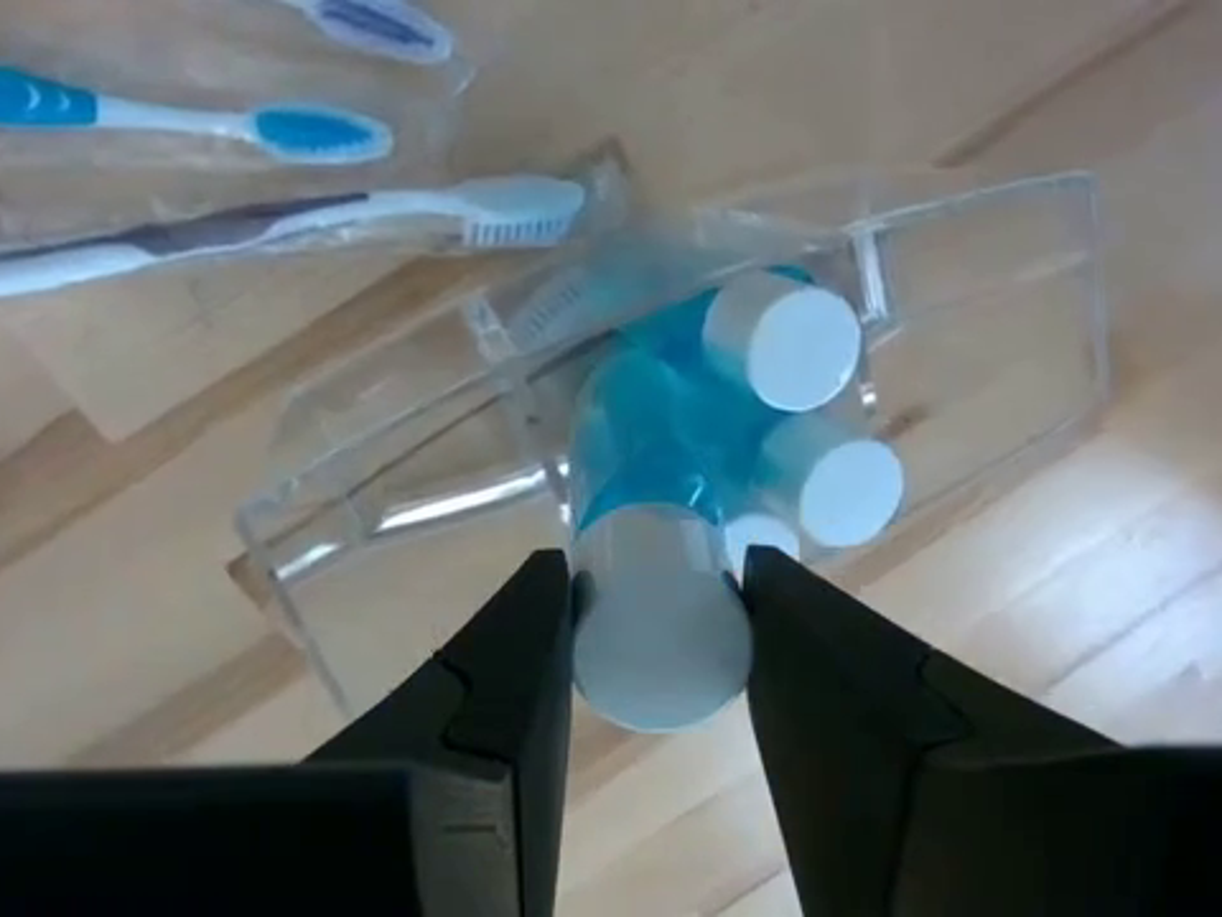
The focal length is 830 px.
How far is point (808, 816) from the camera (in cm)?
8.2
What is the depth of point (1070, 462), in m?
0.294
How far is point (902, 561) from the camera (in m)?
0.292
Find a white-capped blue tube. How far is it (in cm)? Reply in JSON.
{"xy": [658, 625], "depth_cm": 9.5}
